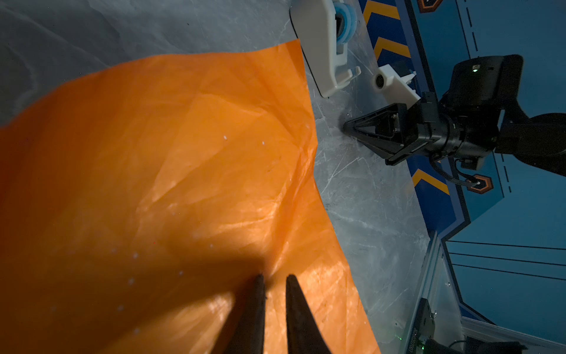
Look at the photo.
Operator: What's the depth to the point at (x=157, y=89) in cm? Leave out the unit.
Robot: 6.7
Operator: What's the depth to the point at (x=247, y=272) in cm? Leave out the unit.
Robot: 9.0
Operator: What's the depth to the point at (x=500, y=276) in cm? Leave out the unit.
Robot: 49.8
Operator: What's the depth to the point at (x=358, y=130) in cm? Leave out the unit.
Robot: 30.0
